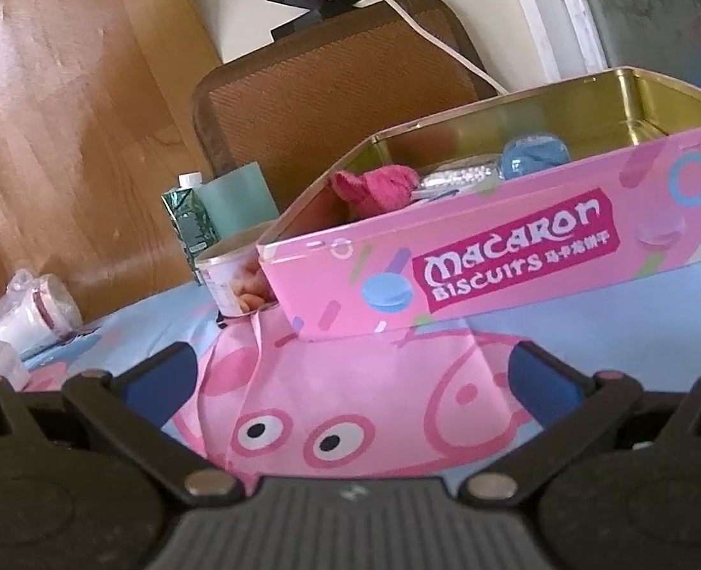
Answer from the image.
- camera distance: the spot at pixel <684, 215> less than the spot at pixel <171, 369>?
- No
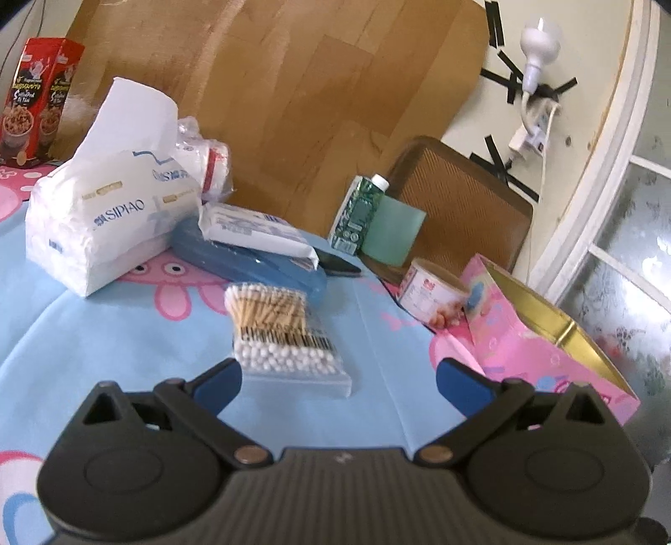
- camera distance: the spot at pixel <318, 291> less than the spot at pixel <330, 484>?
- No
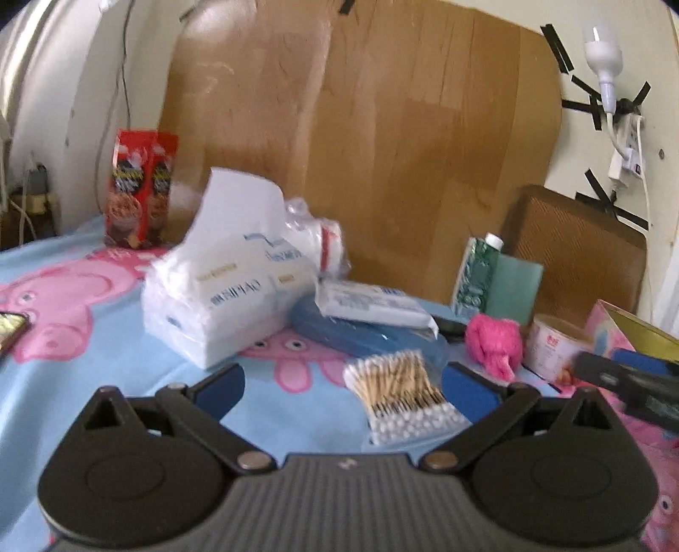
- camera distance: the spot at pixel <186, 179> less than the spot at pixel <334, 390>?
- No
